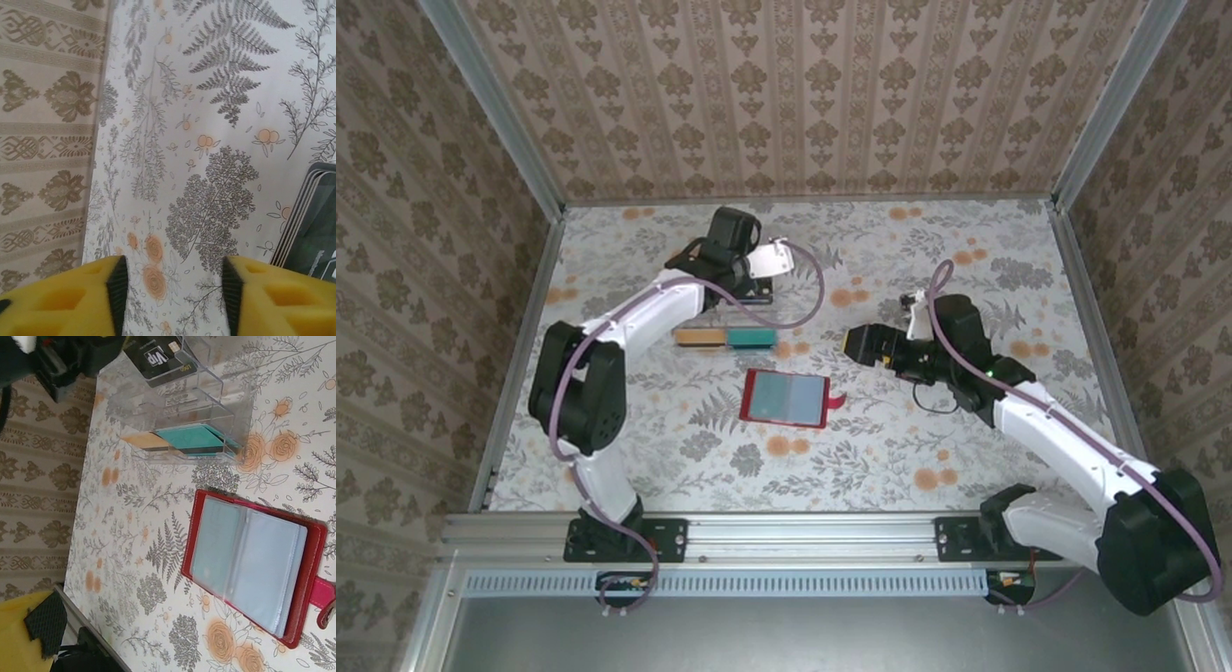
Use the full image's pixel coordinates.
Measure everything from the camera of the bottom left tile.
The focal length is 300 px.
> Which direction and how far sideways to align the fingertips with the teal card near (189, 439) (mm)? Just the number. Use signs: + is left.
18
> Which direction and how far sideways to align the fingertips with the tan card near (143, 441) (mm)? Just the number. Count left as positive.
85
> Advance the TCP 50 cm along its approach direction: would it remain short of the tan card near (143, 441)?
no
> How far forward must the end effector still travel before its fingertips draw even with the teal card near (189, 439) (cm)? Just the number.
24.4
